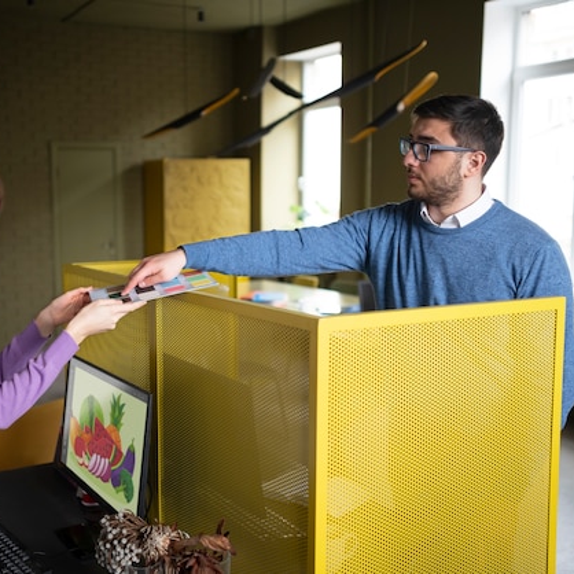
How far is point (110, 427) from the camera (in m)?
1.872
